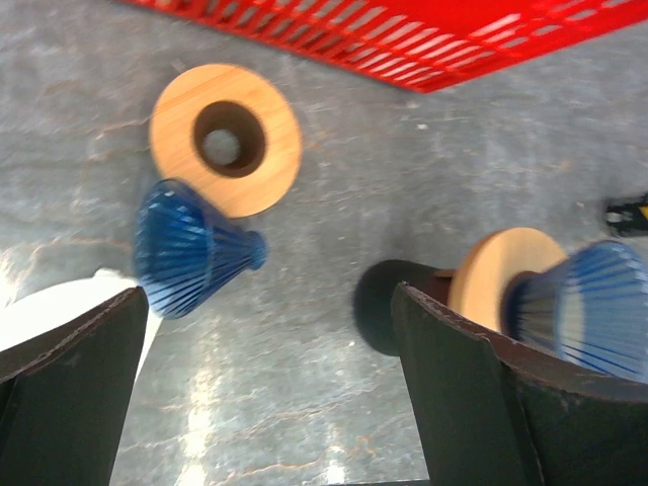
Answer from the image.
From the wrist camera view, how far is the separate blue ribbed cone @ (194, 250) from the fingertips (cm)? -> ~14.9 cm
